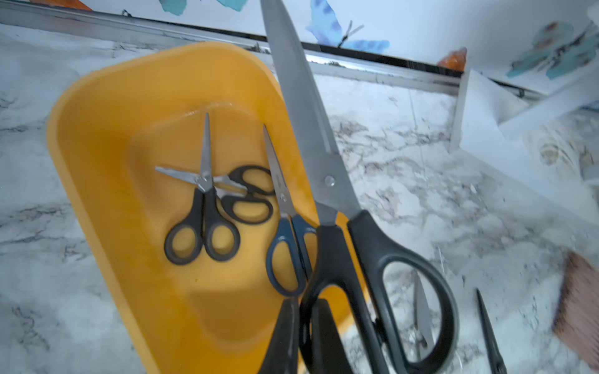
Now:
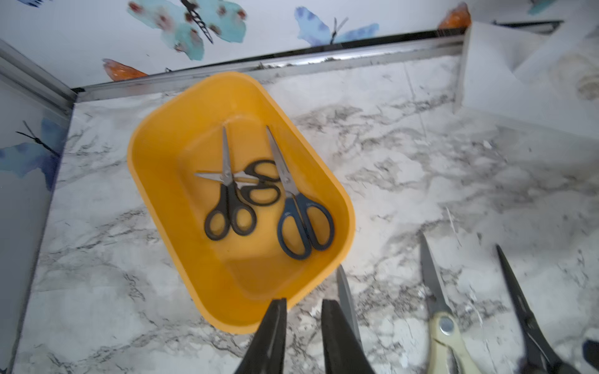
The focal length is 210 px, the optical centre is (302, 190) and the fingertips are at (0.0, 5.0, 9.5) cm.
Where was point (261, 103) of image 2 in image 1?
[263, 94]
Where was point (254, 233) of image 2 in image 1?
[235, 259]
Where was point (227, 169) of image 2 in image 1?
[206, 170]
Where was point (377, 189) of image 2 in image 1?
[378, 219]
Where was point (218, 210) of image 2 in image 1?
[188, 223]
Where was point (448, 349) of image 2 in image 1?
out of view
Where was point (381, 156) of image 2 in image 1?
[383, 183]
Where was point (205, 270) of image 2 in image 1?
[160, 306]
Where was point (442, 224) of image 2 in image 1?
[434, 264]
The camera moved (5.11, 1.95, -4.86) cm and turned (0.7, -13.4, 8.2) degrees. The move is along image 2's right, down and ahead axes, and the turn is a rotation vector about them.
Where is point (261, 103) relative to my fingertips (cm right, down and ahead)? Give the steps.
Same point in image 1: (263, 94)
Lens distortion: small
Without the rotation = (263, 94) rotated by (-0.7, 13.4, -8.2) degrees = (300, 102)
Parallax in x = 300 − 261 = 39 px
Pixels from centre = 300 − 302 = -2 px
Depth = (focal length × move right − pixels from centre × move ahead) / parallax = (210 × 5.11 − (-2) × (-4.86)) / 39 = (1073.1 − 9.72) / 39 = 1063.38 / 39 = 27.3 cm
Right of the camera ≈ -5.3 cm
Down from the camera ≈ -10.6 cm
From the fingertips = (right, down, depth) − fingertips = (-5.3, -10.6, 27.3) − (0.0, 5.0, 9.5) = (-5.3, -15.6, 17.8) cm
If I closed now, would that point be between the fingertips? no
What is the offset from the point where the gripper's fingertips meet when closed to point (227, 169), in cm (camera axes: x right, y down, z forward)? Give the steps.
Same point in image 1: (206, 170)
Lens distortion: small
Without the rotation = (206, 170) rotated by (-0.7, 13.4, -8.2) degrees = (259, 183)
Parallax in x = 259 − 227 = 32 px
Pixels from centre = 259 − 302 = -43 px
Depth = (focal length × move right − pixels from centre × move ahead) / parallax = (210 × 5.11 − (-43) × (-4.86)) / 32 = (1073.1 − 208.98) / 32 = 864.12 / 32 = 27.0 cm
Right of the camera ≈ -9.6 cm
Down from the camera ≈ -2.5 cm
From the fingertips = (right, down, depth) − fingertips = (-9.6, -2.5, 27.0) − (0.0, 5.0, 9.5) = (-9.6, -7.5, 17.5) cm
If I closed now, would that point be between the fingertips? no
